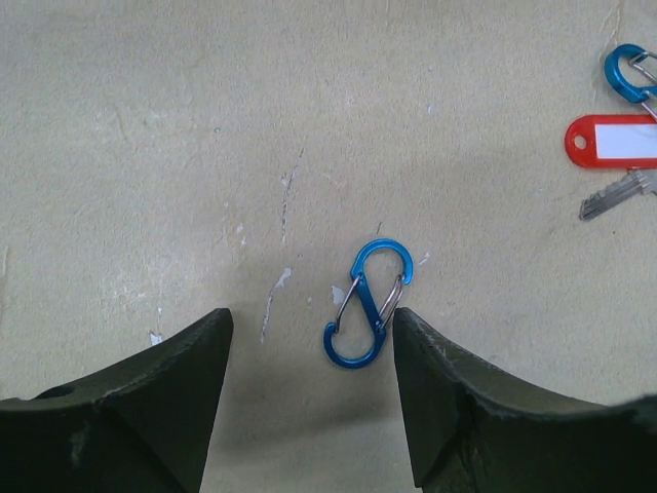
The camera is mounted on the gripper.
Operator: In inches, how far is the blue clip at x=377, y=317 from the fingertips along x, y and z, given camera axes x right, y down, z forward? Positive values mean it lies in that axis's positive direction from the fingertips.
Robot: (1.0, 0.1, 0.2)
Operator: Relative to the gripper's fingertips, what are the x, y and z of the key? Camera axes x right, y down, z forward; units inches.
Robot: (5.3, -2.1, 0.6)
